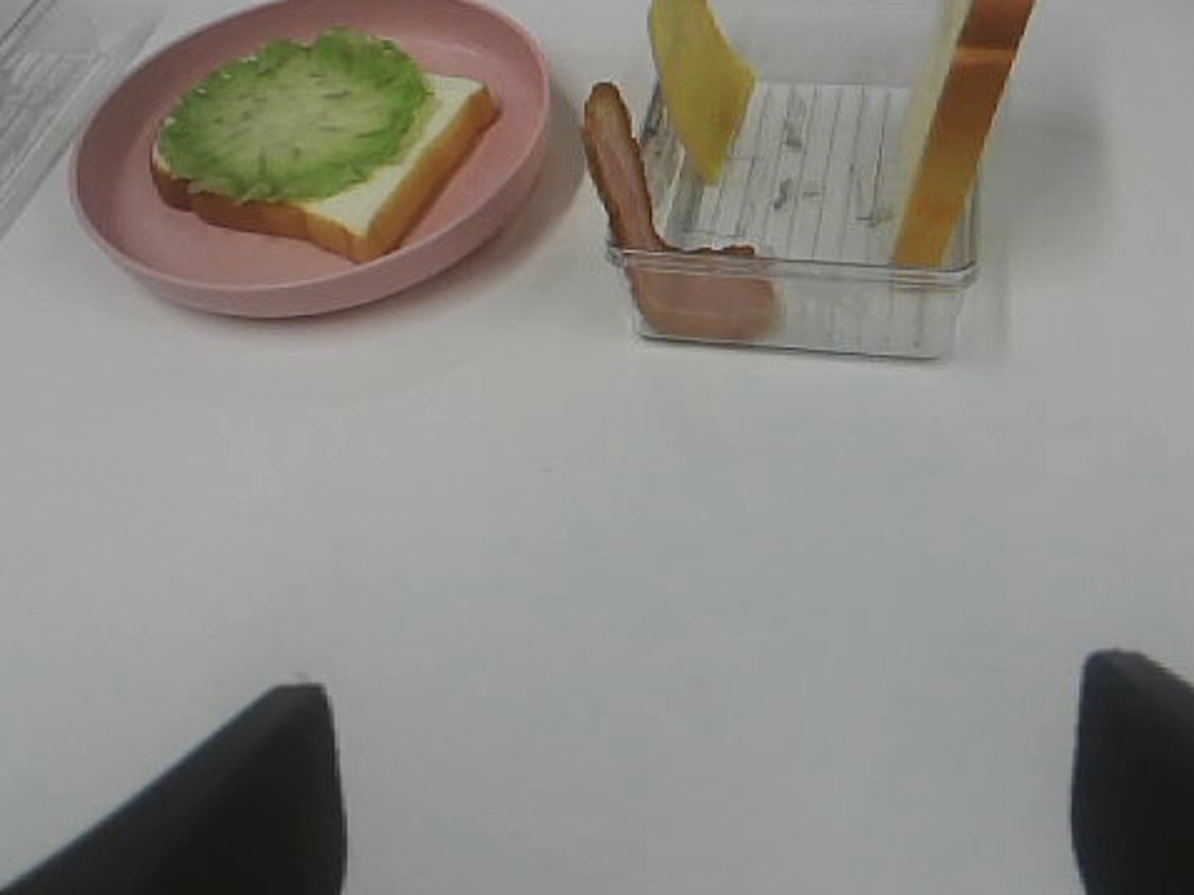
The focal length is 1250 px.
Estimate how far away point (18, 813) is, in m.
0.376
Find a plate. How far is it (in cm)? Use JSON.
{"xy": [213, 268], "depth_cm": 51.6}
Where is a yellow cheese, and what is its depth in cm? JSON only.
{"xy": [705, 81], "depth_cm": 54.1}
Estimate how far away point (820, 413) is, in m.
0.454
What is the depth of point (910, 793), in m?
0.360
